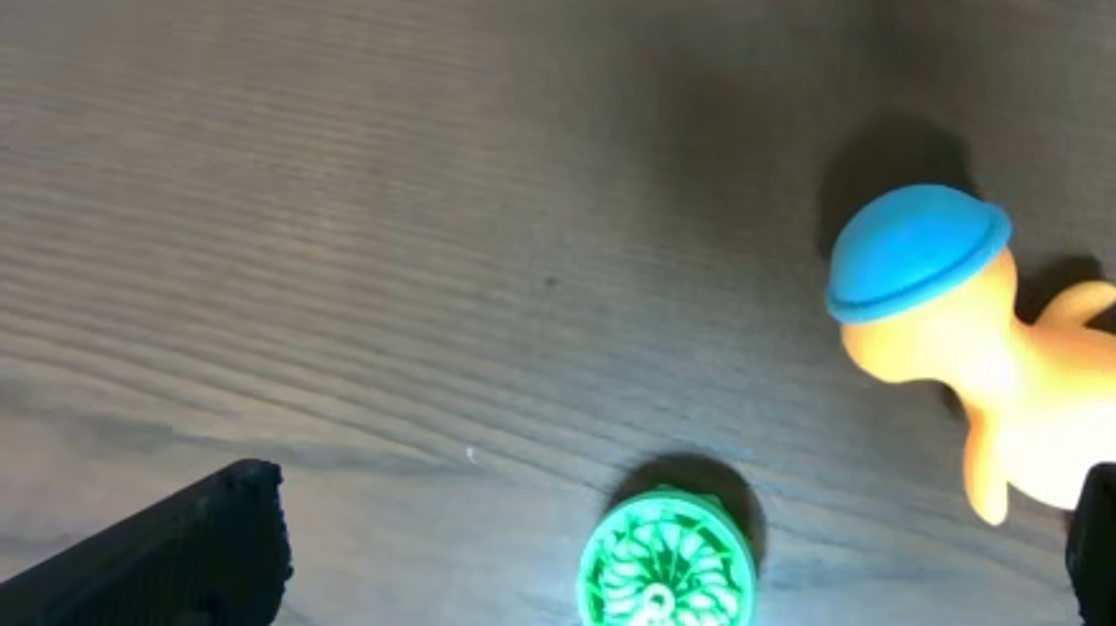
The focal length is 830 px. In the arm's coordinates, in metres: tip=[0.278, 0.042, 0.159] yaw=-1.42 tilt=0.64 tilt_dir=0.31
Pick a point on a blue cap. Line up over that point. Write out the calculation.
Blue cap: at (927, 236)
Spot straight below the gripper: (724, 414)
Error right in the image: about 0.055 m
Error up in the image: about 0.048 m
Image right, in the arm's axes = (cos(yaw), sin(yaw)) = (cos(-1.42), sin(-1.42)) = (0.150, -0.989)
Image up, in the arm's axes = (-sin(yaw), cos(yaw)) = (0.989, 0.150)
Move = error right * image right + error up * image up = 0.055 * (0.150, -0.989) + 0.048 * (0.989, 0.150) = (0.056, -0.047) m
Target = tip + move = (0.278, 0.042) + (0.056, -0.047) = (0.334, -0.005) m
Length of the move = sqrt(0.056^2 + (-0.047)^2) = 0.073 m
Already lined up (within 0.02 m)? 0.073 >= 0.02, so no
